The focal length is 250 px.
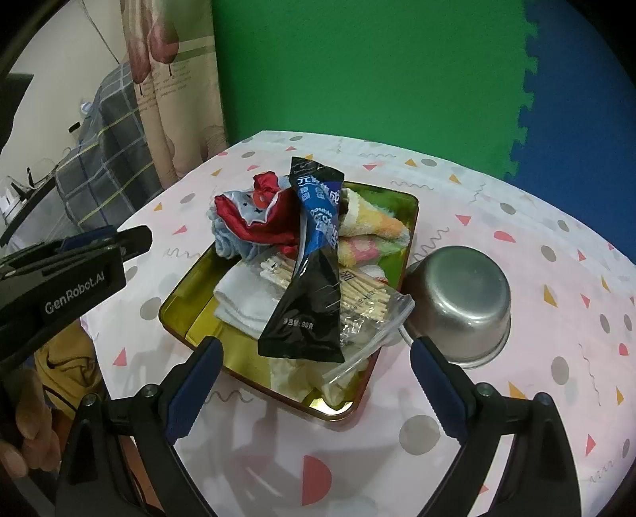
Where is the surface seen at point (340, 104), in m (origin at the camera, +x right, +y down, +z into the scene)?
(0.052, -0.367, 0.456)

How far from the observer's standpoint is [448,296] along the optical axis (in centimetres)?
17.2

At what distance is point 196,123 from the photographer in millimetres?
508

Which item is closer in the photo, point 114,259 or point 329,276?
point 114,259

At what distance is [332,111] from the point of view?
0.478 m

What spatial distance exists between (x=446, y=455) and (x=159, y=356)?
26.7cm

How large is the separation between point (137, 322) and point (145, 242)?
14.8cm

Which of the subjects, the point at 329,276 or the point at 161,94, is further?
the point at 161,94

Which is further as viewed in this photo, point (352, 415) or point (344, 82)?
point (344, 82)

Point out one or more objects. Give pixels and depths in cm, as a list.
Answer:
- striped pastel towel (378,231): 17.0 cm
- gold tray (179,314): 19.9 cm
- folded white cloth (247,298): 20.6 cm
- red satin cloth (258,232): 18.2 cm
- black-and-blue snack packet (314,263): 12.8 cm
- upturned steel bowl (461,302): 16.6 cm

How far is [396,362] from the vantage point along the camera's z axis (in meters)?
0.182

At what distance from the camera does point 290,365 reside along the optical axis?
0.533 feet

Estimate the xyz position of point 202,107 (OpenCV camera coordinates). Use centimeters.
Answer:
(-30.9, -43.9, 50.6)

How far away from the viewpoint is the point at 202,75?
44.2 centimetres

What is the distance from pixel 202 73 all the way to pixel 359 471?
2.620 ft

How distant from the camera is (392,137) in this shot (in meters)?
0.445

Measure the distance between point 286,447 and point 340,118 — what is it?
58.6 cm

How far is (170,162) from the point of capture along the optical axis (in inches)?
20.23
